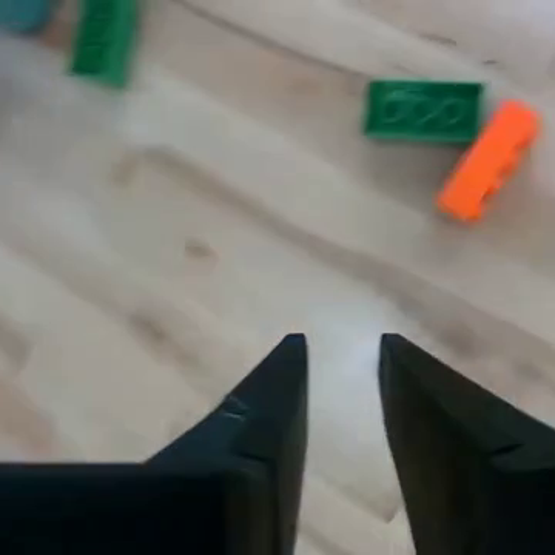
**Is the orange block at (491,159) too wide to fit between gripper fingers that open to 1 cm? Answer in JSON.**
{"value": true}

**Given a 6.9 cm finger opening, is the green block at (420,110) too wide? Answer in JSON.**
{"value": false}

